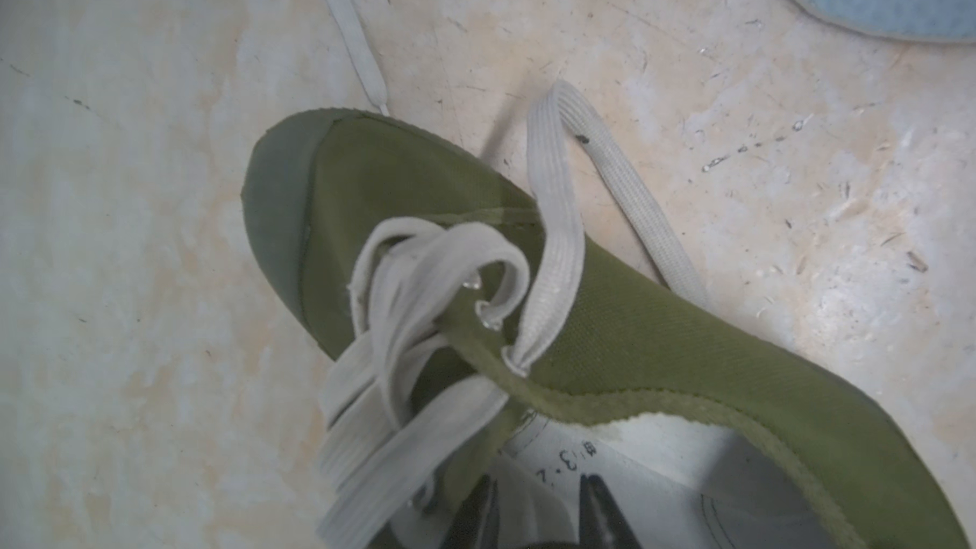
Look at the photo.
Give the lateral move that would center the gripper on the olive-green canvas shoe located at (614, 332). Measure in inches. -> 0.8 in right
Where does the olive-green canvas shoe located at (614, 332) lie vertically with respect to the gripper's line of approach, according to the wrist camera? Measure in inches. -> 1.7 in up
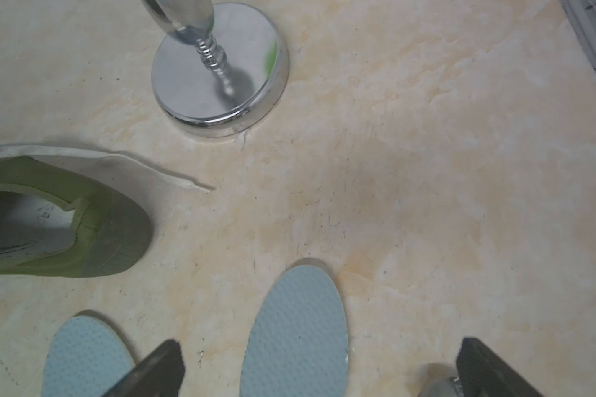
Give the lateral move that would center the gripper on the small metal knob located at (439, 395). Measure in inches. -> 3.1 in right
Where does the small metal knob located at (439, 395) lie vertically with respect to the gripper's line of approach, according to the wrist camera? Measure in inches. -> 4.7 in down
